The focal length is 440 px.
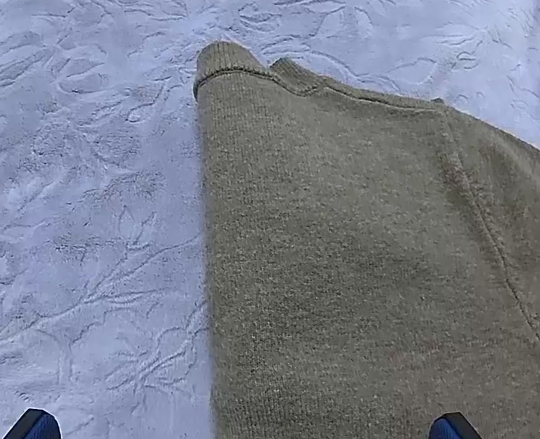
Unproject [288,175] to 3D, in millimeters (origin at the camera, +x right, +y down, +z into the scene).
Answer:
(9, -21, 215)

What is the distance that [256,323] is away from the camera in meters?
0.18

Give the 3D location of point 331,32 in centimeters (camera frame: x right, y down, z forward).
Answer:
(4.7, -14.2, 31.3)

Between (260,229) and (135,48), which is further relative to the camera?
(135,48)

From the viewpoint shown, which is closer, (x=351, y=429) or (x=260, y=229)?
(x=351, y=429)

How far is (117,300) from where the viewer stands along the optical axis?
0.730ft

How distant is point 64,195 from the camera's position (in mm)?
248

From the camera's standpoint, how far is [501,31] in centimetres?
34.2

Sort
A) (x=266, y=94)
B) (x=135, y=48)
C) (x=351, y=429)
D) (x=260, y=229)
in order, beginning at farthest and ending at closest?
(x=135, y=48)
(x=266, y=94)
(x=260, y=229)
(x=351, y=429)

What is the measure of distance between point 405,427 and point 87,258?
18.6 centimetres

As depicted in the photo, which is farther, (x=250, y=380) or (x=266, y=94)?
(x=266, y=94)

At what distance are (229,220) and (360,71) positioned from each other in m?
0.17

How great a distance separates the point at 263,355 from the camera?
7.07 inches

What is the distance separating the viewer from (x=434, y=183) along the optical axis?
22.9 centimetres

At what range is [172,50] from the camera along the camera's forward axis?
298 mm

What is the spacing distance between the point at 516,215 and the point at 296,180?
0.12 meters

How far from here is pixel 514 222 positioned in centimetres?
21.9

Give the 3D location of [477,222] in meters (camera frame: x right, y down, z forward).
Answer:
(0.111, -0.002, 0.219)

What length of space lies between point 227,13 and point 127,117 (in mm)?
119

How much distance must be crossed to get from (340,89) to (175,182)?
11.4 cm

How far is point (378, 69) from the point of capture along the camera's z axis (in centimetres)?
30.1

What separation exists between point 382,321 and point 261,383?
0.06 metres

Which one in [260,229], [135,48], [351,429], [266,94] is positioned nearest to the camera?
[351,429]
